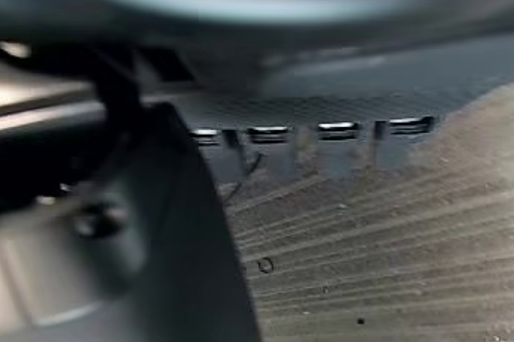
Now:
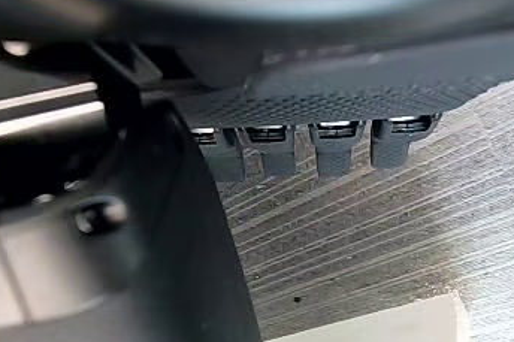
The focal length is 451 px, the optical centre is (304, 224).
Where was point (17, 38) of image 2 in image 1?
on the gripper
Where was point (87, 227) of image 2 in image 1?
on the gripper
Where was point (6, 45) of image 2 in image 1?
on the gripper
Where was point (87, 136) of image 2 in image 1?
on the gripper
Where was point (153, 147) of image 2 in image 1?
on the gripper
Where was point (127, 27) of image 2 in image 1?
on the gripper
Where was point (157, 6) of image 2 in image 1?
on the gripper
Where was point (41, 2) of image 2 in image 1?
on the gripper
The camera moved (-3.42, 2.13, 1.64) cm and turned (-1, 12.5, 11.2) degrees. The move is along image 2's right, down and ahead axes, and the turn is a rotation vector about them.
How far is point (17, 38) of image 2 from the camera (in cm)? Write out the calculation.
Match in image 1: it moves with the camera, so can't triangulate
Depth ≈ 4.9 cm
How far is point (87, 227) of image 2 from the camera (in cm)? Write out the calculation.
Match in image 1: it moves with the camera, so can't triangulate
Depth ≈ 4.5 cm
